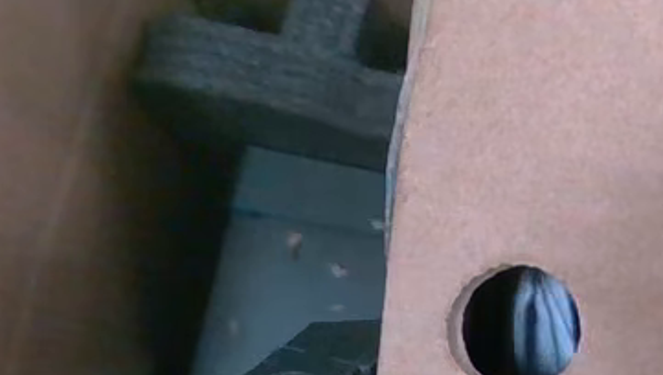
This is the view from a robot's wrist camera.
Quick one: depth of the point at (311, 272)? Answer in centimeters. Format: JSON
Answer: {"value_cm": 49.9}
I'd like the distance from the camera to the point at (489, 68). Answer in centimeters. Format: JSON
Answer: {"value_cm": 12.1}
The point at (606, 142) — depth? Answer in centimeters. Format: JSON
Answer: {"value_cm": 11.5}
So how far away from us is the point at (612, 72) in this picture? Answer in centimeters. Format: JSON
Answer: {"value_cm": 11.6}
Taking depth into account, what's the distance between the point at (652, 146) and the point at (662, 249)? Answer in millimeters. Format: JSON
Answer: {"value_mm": 15}
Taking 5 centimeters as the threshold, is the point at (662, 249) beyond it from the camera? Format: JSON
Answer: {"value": true}
